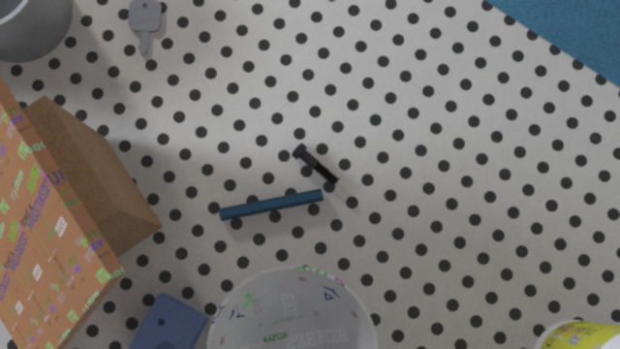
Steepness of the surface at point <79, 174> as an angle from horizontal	0°
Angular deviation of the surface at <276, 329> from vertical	89°
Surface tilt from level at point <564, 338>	90°
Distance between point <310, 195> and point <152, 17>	179 millimeters
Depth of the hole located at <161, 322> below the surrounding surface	6 millimeters
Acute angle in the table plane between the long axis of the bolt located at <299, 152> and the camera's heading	48°
